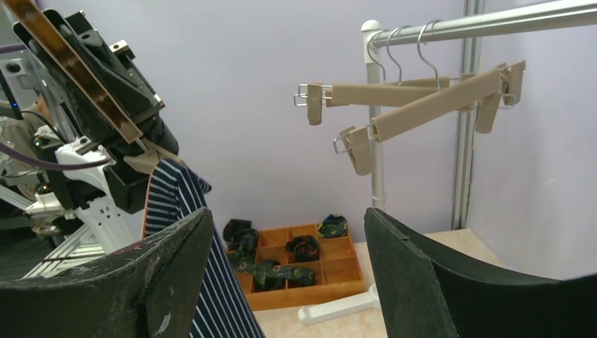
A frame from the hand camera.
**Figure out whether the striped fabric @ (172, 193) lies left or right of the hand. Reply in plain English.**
The striped fabric @ (172, 193) is positioned to the gripper's left.

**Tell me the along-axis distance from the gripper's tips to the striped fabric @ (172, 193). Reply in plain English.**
The forward offset of the striped fabric @ (172, 193) from the gripper's fingertips along the tool axis is 2.4 inches.

